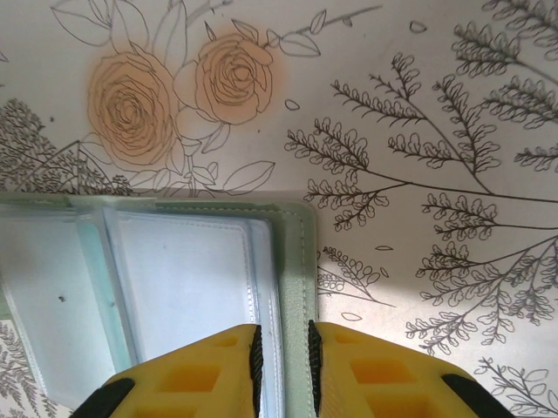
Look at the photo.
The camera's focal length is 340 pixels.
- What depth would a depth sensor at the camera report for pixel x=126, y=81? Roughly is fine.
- approx. 5 inches
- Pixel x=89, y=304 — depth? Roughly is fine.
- approx. 6 inches
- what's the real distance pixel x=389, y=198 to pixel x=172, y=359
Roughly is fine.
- approx. 3 inches
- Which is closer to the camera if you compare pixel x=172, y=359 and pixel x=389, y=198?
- pixel x=172, y=359
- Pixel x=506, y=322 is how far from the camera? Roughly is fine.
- approx. 4 inches
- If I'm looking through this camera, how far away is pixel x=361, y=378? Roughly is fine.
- approx. 3 inches
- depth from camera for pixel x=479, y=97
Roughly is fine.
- approx. 3 inches
